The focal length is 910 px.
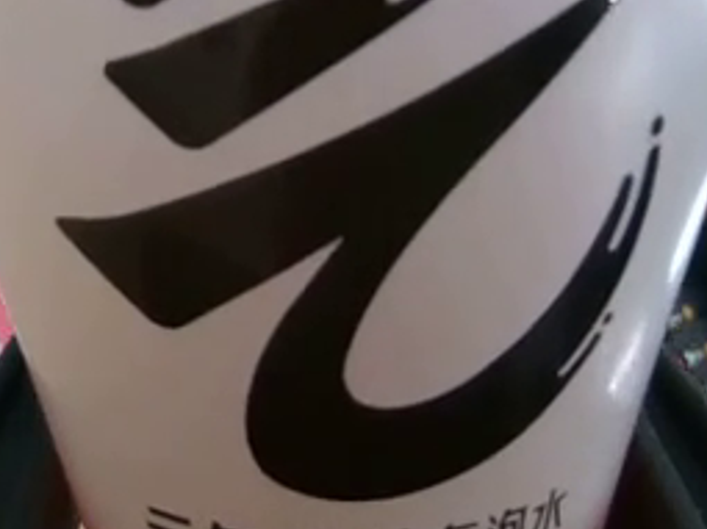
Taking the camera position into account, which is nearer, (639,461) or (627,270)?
(627,270)

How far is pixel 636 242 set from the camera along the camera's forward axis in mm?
70

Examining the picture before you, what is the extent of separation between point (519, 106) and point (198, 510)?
0.136 feet

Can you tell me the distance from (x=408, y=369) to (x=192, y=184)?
0.021 m

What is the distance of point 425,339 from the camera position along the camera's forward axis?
67 millimetres

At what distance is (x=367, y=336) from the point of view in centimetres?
6.6

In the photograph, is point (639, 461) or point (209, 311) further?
point (639, 461)

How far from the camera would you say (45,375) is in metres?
0.077

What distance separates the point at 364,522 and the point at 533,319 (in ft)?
0.071

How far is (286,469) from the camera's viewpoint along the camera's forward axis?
0.071 metres

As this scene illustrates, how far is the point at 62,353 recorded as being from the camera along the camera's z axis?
2.84 inches

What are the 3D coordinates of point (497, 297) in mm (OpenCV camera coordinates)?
(10, 3, 67)

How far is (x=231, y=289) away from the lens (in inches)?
2.54

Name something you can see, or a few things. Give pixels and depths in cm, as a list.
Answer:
- bottle [342, 256]: 6.3 cm

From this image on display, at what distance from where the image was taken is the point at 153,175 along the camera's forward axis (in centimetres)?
6.1

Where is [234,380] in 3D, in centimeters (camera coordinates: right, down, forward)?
(-0.9, 0.9, 6.8)
